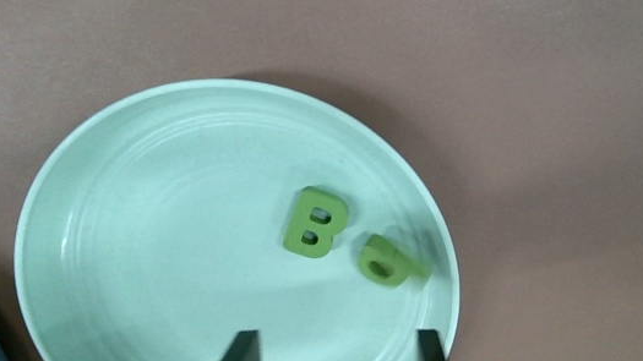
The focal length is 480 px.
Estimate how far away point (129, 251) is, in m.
0.227
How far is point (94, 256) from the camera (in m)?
0.224
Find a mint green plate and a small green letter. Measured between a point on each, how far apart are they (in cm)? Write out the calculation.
Mint green plate: pixel (152, 256), depth ≈ 22.9 cm
Small green letter: pixel (321, 213), depth ≈ 21.7 cm
Difference across the image ≈ 8.6 cm
Depth difference = 22.9 − 21.7 = 1.2 cm
Distance = √(difference across the image² + depth difference²) = √(8.6² + 1.2²) = 8.7 cm
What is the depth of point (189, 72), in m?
0.211
